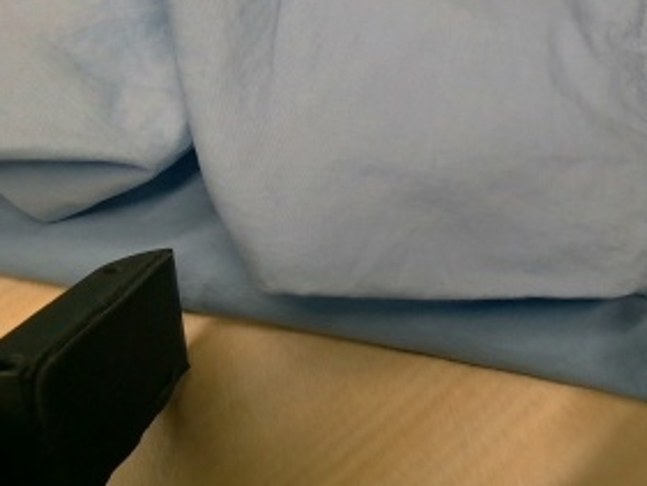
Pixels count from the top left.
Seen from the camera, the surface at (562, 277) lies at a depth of 3.2 in.
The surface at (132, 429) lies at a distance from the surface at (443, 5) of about 3.6 in.
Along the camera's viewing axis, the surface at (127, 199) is 4.0 in out.
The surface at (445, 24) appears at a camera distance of 3.7 in.
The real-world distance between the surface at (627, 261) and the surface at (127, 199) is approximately 3.7 in.
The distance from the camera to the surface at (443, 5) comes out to 3.8 in.
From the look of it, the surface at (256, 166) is 3.3 in from the camera.
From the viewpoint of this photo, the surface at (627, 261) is 3.2 in away.
